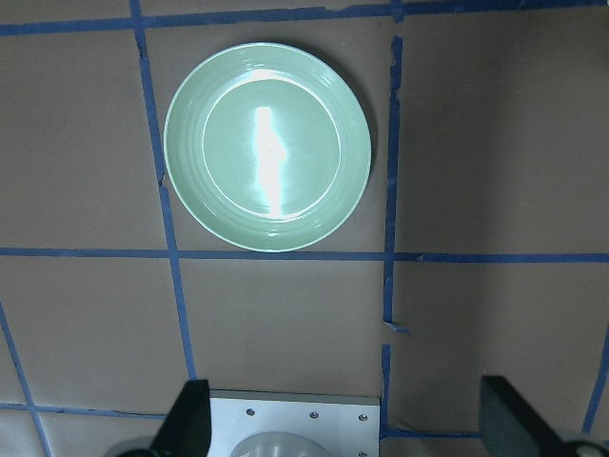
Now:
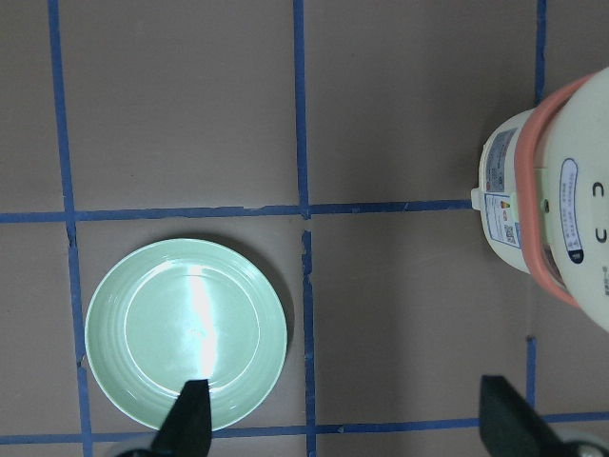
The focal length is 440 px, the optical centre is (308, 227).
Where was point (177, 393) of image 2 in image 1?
[256, 214]
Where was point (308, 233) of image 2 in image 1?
[399, 40]
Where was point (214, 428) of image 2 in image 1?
[293, 249]
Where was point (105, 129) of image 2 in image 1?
out of view
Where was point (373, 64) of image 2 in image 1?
out of view
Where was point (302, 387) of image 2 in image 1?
[382, 214]
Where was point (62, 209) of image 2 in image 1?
[129, 15]
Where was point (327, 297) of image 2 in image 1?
[417, 117]
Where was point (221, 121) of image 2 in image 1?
out of view
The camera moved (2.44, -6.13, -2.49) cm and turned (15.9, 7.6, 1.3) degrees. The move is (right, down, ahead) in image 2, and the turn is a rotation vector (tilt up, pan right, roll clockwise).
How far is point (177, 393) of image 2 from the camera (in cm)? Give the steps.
In image 1: (256, 214)
Lens distortion: small
Without the rotation = (256, 214) rotated by (-15.9, -7.6, -1.3) degrees = (194, 342)
Disparity in y = 342 − 393 = -51 px
Pixels from centre = 342 − 227 = 115 px
Depth = (focal length × move down − pixels from centre × move ahead) / disparity = (440 × (-6.13) − 115 × (-2.49)) / (-51) = (-2697.2 − (-286.35)) / (-51) = -2410.85 / (-51) = 47.3 cm
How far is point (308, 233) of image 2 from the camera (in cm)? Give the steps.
In image 1: (399, 40)
Lens distortion: small
Without the rotation = (399, 40) rotated by (-15.9, -7.6, -1.3) degrees = (332, 173)
Disparity in y = 173 − 233 = -60 px
Pixels from centre = 173 − 227 = -54 px
Depth = (focal length × move down − pixels from centre × move ahead) / disparity = (440 × (-6.13) − (-54) × (-2.49)) / (-60) = (-2697.2 − 134.46) / (-60) = -2831.66 / (-60) = 47.2 cm
